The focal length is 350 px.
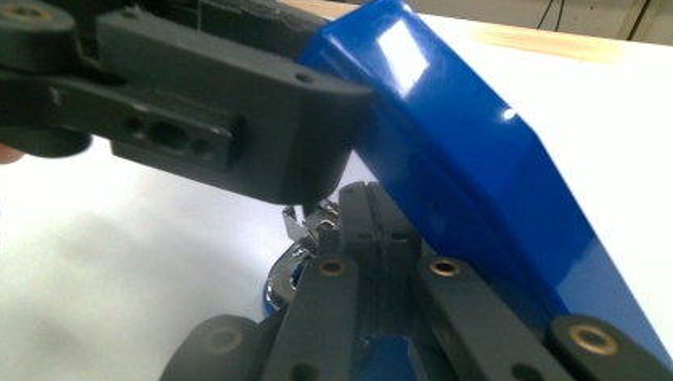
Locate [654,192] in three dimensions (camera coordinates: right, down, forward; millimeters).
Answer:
(144, 1, 157)

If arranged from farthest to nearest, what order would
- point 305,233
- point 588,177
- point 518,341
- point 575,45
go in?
point 575,45 > point 588,177 > point 305,233 > point 518,341

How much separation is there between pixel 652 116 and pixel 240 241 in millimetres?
233

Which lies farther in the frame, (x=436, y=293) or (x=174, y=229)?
(x=174, y=229)

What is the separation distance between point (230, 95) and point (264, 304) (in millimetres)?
102

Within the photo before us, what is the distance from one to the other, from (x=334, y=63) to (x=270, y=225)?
0.352ft

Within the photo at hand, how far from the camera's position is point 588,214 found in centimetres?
15.3

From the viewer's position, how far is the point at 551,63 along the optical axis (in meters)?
0.246

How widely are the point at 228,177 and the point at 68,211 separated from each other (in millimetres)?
186

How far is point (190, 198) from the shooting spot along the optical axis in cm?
18.8

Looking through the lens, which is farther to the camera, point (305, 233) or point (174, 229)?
point (174, 229)

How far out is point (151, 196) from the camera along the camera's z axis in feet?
0.633

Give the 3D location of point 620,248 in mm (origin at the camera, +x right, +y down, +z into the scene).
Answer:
(114, 23, 140)

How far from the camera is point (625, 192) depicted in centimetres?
15.9

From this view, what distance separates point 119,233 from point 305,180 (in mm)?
157

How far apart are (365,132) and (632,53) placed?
0.332 m

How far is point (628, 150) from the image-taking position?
0.178m

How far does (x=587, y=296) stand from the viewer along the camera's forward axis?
0.067 meters

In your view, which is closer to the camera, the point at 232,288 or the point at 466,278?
the point at 466,278

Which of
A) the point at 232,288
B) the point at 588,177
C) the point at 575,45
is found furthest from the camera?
the point at 575,45

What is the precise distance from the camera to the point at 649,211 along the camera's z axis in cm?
15.0

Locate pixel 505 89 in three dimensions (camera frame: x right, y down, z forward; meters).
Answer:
(0.112, -0.067, 0.230)

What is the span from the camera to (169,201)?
188mm
